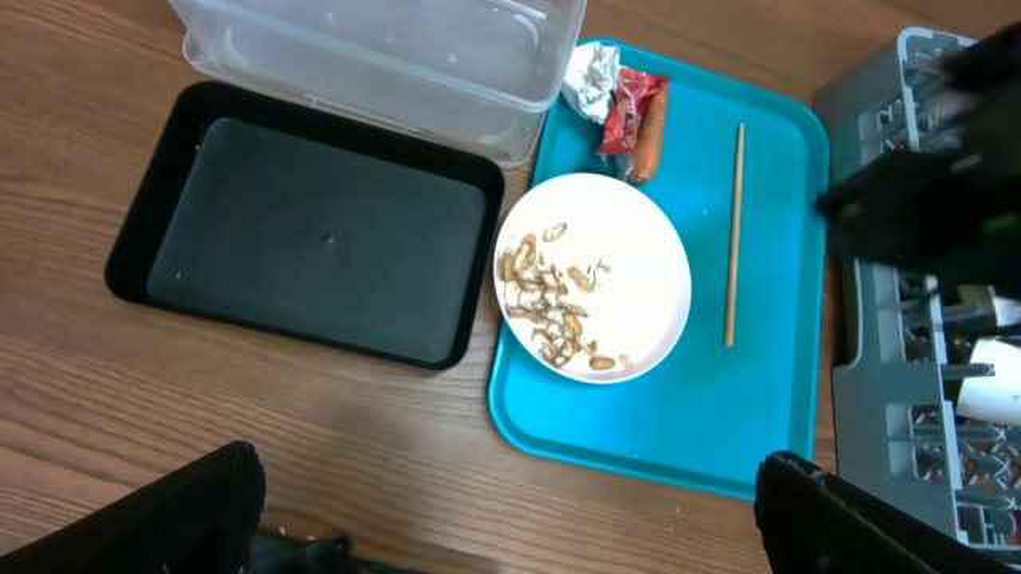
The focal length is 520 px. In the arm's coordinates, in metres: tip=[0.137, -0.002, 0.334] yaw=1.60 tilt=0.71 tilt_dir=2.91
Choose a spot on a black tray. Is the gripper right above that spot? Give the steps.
Black tray: pixel (310, 224)
Going straight down, the gripper lands at: (420, 422)
Gap right in the picture ~ -0.100 m
Gap up in the picture ~ 0.163 m
Picture right, in the arm's axes = (cos(yaw), sin(yaw)) = (cos(1.60), sin(1.60)) = (-0.029, 1.000)
Picture up, in the arm's axes = (-sin(yaw), cos(yaw)) = (-1.000, -0.029)
Move = gap right * picture right + gap up * picture up = -0.100 * (-0.029, 1.000) + 0.163 * (-1.000, -0.029) = (-0.160, -0.105) m
Goal = tip + move = (0.137, -0.002) + (-0.160, -0.105) = (-0.023, -0.107) m
Length of the move = sqrt((-0.160)**2 + (-0.105)**2) = 0.191 m
Lined up (within 0.02 m)? 0.191 >= 0.02, so no
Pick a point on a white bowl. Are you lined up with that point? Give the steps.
White bowl: pixel (622, 233)
Going straight down, the gripper lands at: (420, 422)
Gap right in the picture ~ 0.175 m
Gap up in the picture ~ 0.168 m
Picture right, in the arm's axes = (cos(yaw), sin(yaw)) = (cos(1.60), sin(1.60)) = (-0.029, 1.000)
Picture up, in the arm's axes = (-sin(yaw), cos(yaw)) = (-1.000, -0.029)
Move = gap right * picture right + gap up * picture up = 0.175 * (-0.029, 1.000) + 0.168 * (-1.000, -0.029) = (-0.173, 0.170) m
Goal = tip + move = (0.137, -0.002) + (-0.173, 0.170) = (-0.036, 0.168) m
Length of the move = sqrt((-0.173)**2 + 0.170**2) = 0.243 m
Lined up (within 0.02 m)? 0.243 >= 0.02, so no
